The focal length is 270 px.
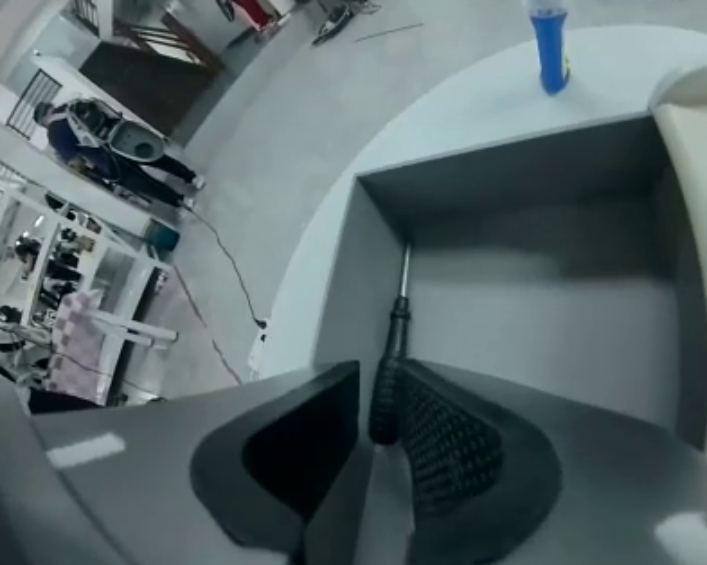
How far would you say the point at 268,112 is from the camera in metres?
2.048

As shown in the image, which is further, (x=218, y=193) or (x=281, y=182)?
(x=218, y=193)

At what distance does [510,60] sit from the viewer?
0.159 m

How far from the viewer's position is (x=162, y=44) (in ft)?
10.890

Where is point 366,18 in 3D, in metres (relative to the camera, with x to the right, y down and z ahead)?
(0.057, -2.369, 1.764)

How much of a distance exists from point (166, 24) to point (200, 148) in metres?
2.864

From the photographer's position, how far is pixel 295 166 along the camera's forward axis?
4.902 feet

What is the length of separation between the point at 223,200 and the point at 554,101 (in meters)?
2.174

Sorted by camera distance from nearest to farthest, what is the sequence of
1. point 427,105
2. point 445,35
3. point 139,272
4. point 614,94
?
point 614,94, point 427,105, point 445,35, point 139,272

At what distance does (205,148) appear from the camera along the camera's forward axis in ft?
7.848

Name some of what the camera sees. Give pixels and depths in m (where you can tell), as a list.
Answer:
- blue bottle [545, 31]: 0.090 m
- open grey box [531, 182]
- round white table [324, 254]

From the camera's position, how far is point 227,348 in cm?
135.0

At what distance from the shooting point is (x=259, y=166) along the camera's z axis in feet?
5.784

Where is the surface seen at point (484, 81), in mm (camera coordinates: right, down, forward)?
(110, -166, 172)

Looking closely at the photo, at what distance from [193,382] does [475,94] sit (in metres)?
1.803

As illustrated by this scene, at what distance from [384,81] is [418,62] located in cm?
23.3

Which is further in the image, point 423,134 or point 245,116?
point 245,116

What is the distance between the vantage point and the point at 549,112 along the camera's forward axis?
136 mm
